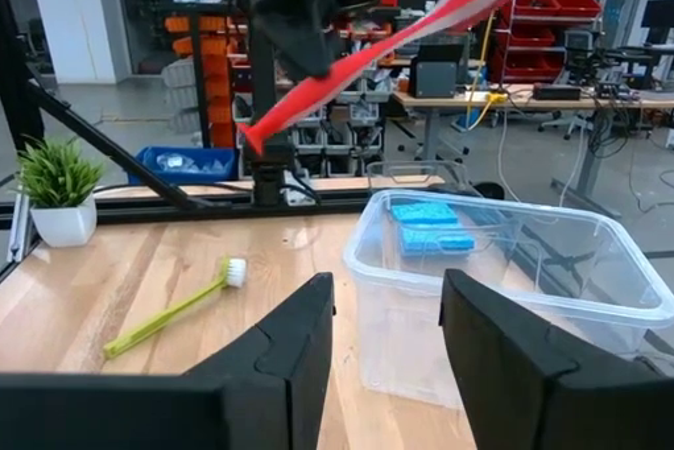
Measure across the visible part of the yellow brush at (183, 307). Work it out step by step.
Physical size ≈ 18.7 cm
Endpoints: (118, 355), (246, 262)
Size in pixels = √((246 - 118)² + (355 - 262)²) = 158 px
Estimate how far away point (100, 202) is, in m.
0.76
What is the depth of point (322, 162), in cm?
243.5
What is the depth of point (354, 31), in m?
2.17
